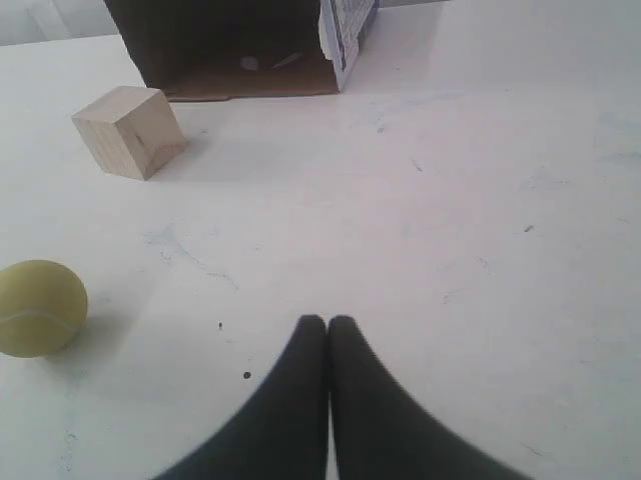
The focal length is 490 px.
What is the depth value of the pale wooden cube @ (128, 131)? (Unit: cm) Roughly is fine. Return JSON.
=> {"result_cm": 44}
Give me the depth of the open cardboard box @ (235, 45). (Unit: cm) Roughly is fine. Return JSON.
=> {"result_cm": 67}
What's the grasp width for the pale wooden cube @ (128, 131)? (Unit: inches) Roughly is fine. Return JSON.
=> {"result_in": 3}
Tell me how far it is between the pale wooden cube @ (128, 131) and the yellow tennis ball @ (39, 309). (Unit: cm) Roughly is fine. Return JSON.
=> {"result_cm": 20}
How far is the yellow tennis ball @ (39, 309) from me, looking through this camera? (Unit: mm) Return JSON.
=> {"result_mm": 281}
